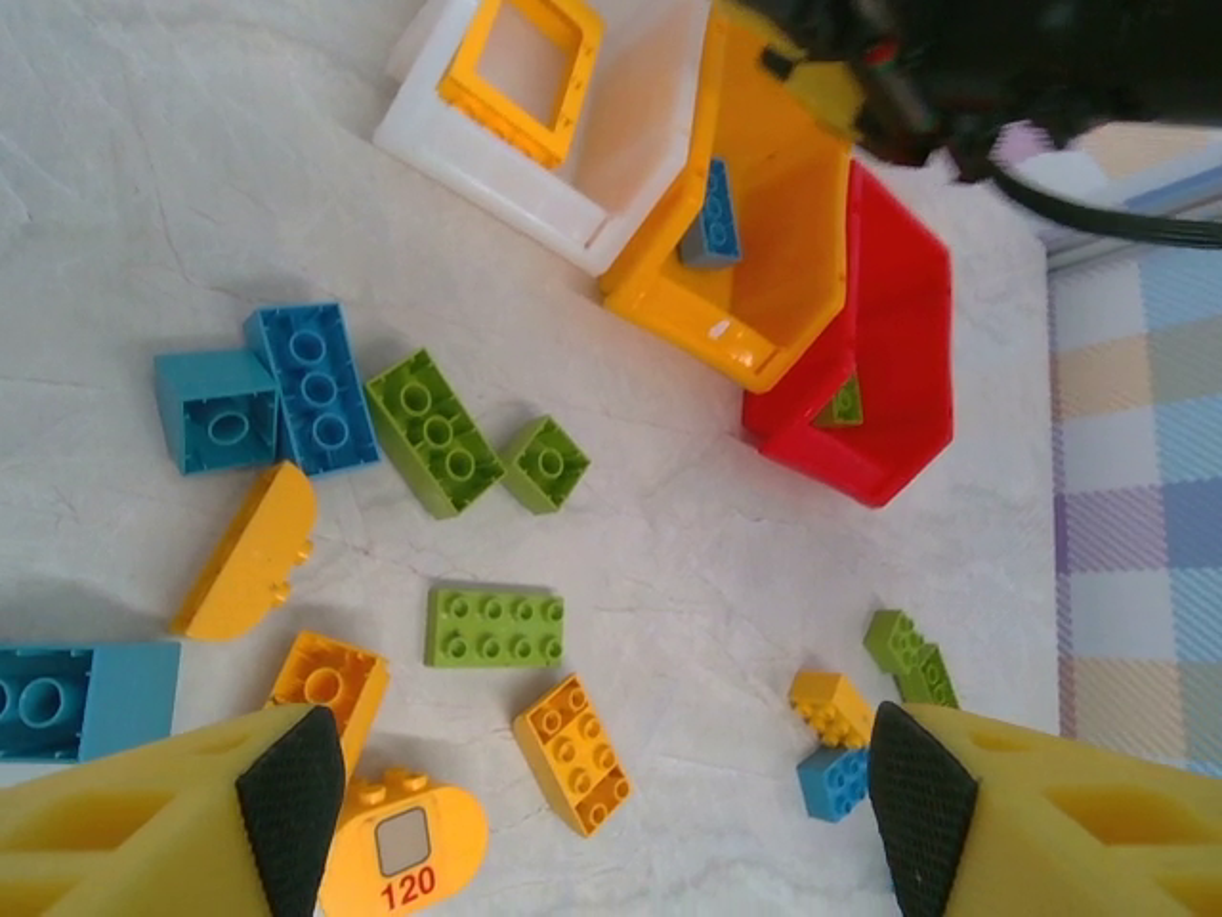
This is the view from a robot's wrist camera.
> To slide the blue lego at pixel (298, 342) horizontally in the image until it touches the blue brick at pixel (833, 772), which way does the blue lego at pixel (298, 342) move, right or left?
Right.
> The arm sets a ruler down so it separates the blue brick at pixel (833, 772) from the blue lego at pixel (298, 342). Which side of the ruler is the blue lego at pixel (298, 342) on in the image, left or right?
Left.
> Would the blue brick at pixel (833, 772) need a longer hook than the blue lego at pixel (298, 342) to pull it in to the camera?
Yes.
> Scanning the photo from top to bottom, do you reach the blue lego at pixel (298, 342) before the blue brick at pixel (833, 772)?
Yes.
